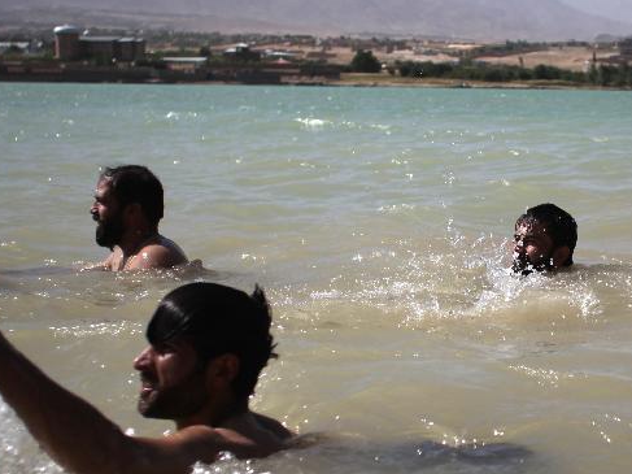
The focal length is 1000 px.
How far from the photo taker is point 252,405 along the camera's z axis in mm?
4033

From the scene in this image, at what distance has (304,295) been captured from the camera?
6.31 meters

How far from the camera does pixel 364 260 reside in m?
7.89

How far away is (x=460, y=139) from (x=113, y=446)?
21.0 m

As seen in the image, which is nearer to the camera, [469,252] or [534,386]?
[534,386]

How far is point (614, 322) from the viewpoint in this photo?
539cm

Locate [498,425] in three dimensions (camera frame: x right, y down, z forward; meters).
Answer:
(0.69, 0.71, 3.71)

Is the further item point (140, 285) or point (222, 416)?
point (140, 285)

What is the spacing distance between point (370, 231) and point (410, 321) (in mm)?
3981

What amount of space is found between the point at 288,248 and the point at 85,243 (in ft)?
5.80

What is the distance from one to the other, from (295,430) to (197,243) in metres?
5.17

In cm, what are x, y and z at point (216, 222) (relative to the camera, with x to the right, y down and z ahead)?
(-98, -14, 996)

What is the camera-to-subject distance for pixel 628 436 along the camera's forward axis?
3512mm

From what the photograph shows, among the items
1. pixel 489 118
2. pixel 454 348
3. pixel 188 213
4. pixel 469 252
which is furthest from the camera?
pixel 489 118

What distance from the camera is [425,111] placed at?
42.6 m

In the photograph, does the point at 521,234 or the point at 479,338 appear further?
the point at 521,234

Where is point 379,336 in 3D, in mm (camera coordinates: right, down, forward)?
(331, 518, 5144)

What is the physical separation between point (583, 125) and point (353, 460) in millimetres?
28822

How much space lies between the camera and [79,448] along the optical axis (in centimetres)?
261

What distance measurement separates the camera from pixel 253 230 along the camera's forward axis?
9504 mm

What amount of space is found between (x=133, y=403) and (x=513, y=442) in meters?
1.55

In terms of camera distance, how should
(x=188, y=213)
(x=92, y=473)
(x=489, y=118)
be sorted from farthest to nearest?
(x=489, y=118)
(x=188, y=213)
(x=92, y=473)

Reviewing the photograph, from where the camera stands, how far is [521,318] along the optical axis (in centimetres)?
552
